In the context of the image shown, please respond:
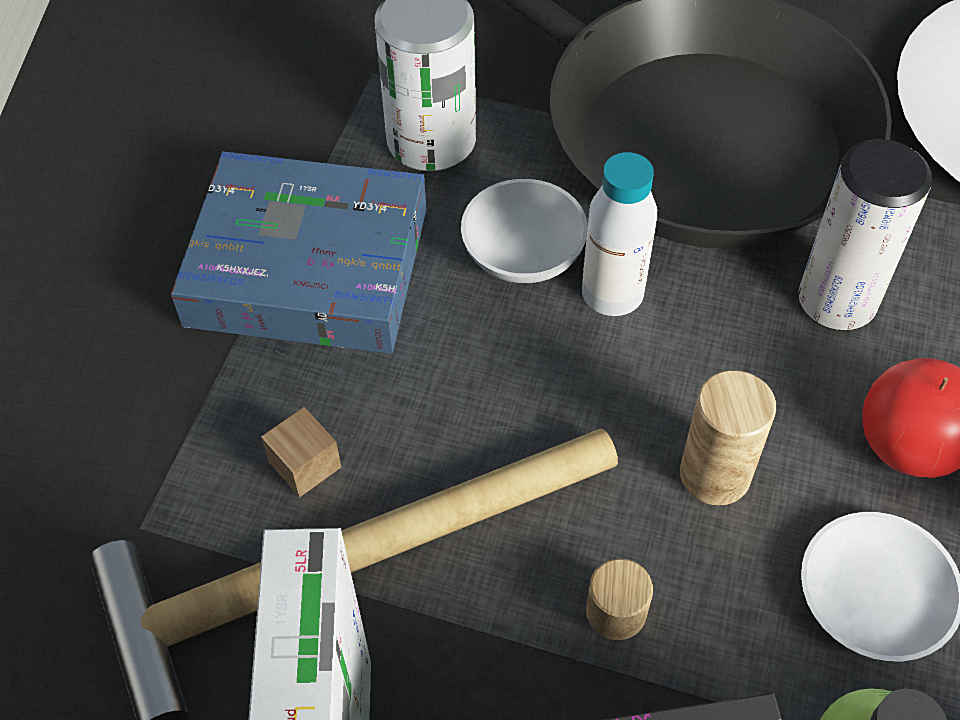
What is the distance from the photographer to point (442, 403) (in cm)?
82.0

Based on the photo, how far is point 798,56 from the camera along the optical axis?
3.160 feet

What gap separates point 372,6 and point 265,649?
2.069 ft

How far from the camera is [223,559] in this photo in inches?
30.01

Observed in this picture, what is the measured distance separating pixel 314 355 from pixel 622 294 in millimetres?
207

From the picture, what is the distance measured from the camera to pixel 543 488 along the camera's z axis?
76.6 centimetres

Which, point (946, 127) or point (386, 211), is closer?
point (386, 211)

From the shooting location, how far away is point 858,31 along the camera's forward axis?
1007 mm

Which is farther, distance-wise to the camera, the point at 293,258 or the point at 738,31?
the point at 738,31

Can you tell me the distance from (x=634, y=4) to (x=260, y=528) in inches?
19.06

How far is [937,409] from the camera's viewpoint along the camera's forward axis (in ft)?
2.423

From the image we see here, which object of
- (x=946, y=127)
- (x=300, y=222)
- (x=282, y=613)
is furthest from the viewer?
(x=946, y=127)

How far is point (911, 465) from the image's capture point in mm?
753

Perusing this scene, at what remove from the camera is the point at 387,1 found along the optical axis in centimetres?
85.0

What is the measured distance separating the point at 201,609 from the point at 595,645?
0.225 m

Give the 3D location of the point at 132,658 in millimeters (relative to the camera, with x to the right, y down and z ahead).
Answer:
(-191, 164, 701)

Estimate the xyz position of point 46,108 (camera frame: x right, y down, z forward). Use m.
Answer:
(-0.329, -0.191, 0.968)

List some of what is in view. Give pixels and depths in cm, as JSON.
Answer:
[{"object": "bowl", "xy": [524, 230], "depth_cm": 89.2}, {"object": "cube", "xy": [301, 451], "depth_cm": 76.4}]
